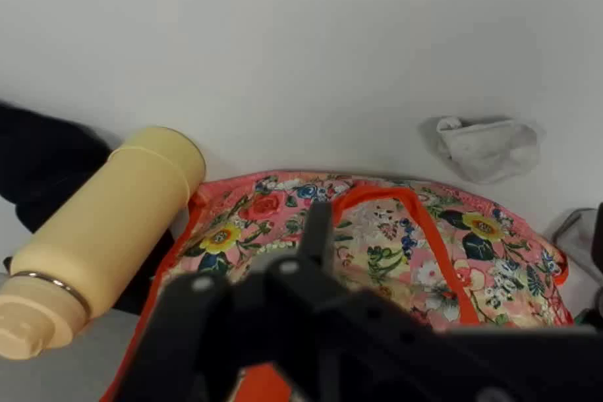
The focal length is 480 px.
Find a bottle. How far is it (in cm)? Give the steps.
Pixel: (114, 221)
Edges: (55, 212), (129, 283)
Size in the image = sqrt((129 - 55)^2 + (283 - 212)^2) = 103 px
Actual size: about 9.0 cm
Depth = focal length * actual size / size in the image = 480 * 9.0 / 103 = 41.9 cm
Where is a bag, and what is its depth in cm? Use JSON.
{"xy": [493, 271], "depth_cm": 42.8}
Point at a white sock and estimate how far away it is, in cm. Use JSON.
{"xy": [489, 149], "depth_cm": 47.0}
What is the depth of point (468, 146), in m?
0.47
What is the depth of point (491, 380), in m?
0.07
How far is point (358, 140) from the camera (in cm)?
51.4
